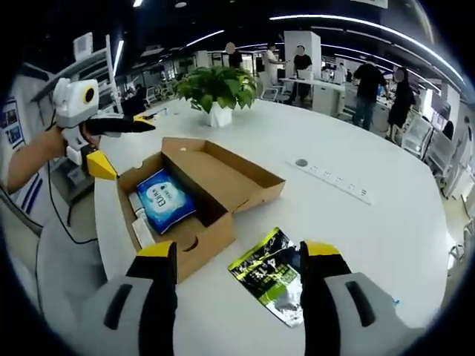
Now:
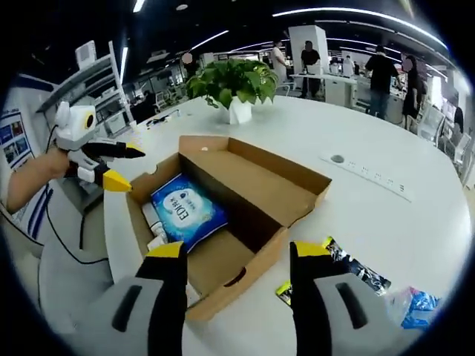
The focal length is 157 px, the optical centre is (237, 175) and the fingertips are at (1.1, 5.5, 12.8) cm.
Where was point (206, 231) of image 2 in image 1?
[178, 216]
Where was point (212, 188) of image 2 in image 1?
[186, 183]
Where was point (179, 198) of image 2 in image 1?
[159, 189]
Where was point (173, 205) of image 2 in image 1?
[154, 195]
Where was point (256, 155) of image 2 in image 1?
[226, 157]
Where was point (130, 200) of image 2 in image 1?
[119, 190]
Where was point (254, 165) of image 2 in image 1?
[224, 165]
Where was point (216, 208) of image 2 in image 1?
[187, 198]
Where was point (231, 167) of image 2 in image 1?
[203, 167]
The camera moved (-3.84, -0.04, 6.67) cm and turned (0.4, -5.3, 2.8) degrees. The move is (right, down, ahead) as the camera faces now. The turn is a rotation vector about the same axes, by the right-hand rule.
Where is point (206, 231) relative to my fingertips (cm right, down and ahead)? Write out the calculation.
Same point in image 1: (178, 216)
Lens distortion: too large to triangulate
Estimated depth ~ 24.5 cm
Right of the camera ~ -5.1 cm
Down from the camera ~ 9.4 cm
From the fingertips = (right, down, depth) - fingertips = (-5.1, 9.4, 24.5) - (1.1, 5.5, 12.8) = (-6.2, 3.9, 11.7) cm
Between the fingers? no
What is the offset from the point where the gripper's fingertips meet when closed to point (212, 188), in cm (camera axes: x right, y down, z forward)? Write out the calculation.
Same point in image 1: (186, 183)
Lens distortion: too large to triangulate
Estimated depth ~ 27.1 cm
Right of the camera = (x - centre x) * depth / focal length = (212 - 237) * 27.1 / 157 = -4.3 cm
Down from the camera = (y - centre y) * depth / focal length = (188 - 175) * 27.1 / 157 = 2.2 cm
From the fingertips = (right, down, depth) - fingertips = (-4.3, 2.2, 27.1) - (1.1, 5.5, 12.8) = (-5.4, -3.3, 14.3) cm
Between the fingers? no
